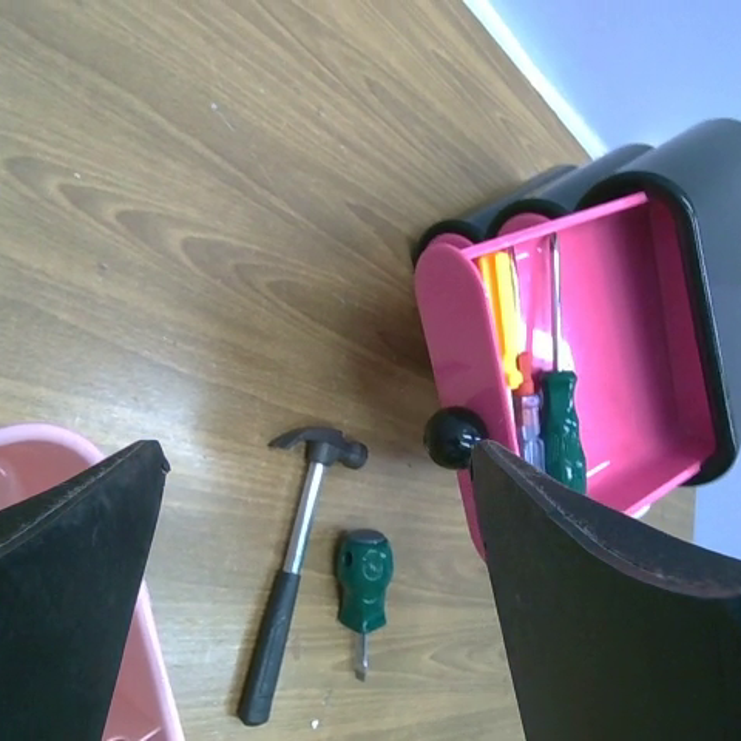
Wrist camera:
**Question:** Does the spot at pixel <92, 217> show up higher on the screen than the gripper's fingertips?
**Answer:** Yep.

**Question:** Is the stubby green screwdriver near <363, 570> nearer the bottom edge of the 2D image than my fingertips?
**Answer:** Yep.

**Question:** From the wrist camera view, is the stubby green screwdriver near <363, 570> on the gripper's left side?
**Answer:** Nope.

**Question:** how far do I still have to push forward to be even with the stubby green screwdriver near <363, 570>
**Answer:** About 0.061 m.

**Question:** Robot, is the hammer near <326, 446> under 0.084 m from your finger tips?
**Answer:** Nope.

